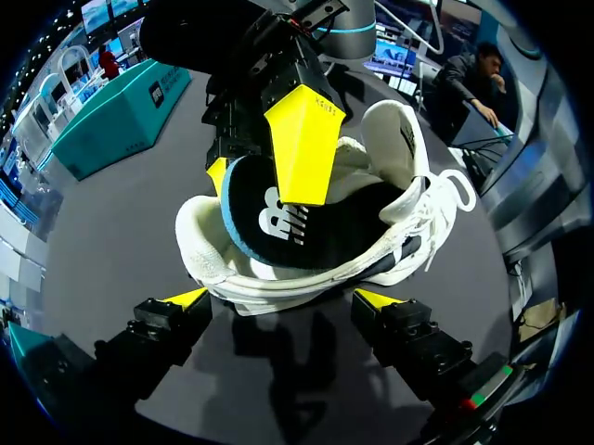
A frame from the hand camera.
**If I'm looking through this camera, how far away is pixel column 333, row 362? Use mm. Digits only.**
152

**If I'm looking through this camera, how far away is pixel column 230, row 288? Use mm. Digits only.**
102

**If I'm looking through this camera, how far away is pixel column 140, row 184? Use mm. Digits only.**
252

**If I'm looking through this camera, how far away is pixel column 404, row 257? Use mm. Digits only.**
140

**If I'm looking through this camera, how far away is pixel column 213, row 337? Use mm. Digits only.**
162

**If I'm looking through this camera, how far away is pixel column 202, row 168? Use mm. Digits only.**
262

